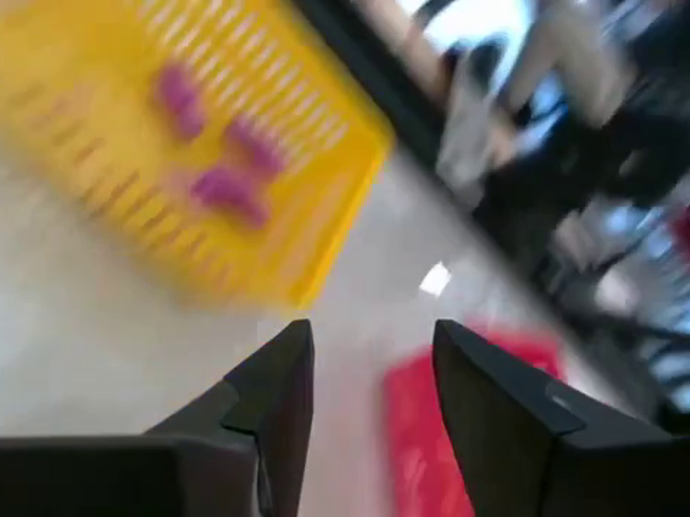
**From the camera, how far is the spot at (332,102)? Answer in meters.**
0.220 meters

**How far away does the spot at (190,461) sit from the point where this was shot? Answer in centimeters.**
3.9 centimeters

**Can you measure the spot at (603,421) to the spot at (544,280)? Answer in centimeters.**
38.3 centimeters

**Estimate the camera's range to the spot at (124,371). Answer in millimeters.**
163 millimeters

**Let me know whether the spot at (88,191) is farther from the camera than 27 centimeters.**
no

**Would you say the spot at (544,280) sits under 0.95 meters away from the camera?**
yes

